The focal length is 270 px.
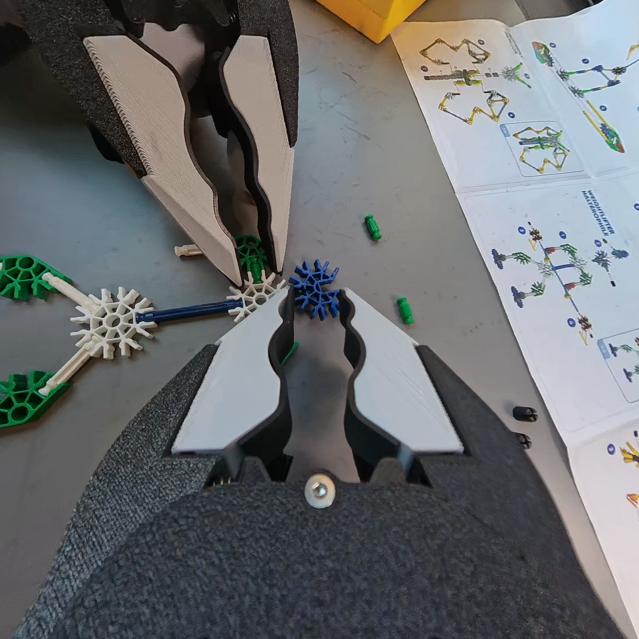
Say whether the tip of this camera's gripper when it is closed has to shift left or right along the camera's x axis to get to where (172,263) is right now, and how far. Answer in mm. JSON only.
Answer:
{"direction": "left", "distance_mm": 87}

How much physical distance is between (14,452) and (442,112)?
0.358 metres

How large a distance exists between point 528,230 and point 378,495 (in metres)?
0.244

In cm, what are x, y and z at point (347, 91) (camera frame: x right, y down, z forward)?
(2.3, -18.5, 21.8)

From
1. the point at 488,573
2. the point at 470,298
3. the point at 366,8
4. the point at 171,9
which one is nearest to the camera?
the point at 488,573

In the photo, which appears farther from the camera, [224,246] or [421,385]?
[224,246]

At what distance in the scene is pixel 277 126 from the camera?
0.417 feet

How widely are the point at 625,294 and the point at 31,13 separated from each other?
0.359 m

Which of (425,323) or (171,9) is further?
(425,323)

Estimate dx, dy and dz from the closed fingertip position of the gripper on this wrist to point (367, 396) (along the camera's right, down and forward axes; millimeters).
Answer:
(14, 36, -76)

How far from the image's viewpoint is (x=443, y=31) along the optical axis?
0.257 m

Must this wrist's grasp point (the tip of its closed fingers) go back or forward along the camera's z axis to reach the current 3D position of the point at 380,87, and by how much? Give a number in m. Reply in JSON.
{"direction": "forward", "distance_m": 0.073}

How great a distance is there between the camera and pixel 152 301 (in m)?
0.150

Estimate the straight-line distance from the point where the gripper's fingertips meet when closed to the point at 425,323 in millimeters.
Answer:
75

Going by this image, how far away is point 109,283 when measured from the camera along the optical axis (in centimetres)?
14.9

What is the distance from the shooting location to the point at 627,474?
17.1 cm

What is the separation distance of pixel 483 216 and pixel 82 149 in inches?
10.96

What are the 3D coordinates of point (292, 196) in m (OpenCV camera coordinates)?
(-0.019, -0.084, 0.184)

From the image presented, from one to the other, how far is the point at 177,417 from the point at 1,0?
24.4 cm

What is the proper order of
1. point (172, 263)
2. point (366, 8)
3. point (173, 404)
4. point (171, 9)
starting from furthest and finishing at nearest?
1. point (366, 8)
2. point (172, 263)
3. point (171, 9)
4. point (173, 404)

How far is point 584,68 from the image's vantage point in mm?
267

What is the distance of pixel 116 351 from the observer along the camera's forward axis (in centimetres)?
14.1

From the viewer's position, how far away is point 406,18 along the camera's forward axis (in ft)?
0.832

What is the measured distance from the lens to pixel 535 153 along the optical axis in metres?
0.234

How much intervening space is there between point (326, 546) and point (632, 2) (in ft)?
1.661

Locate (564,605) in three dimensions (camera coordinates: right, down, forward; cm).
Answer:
(3.7, 4.3, 4.1)

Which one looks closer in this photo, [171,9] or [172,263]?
[171,9]
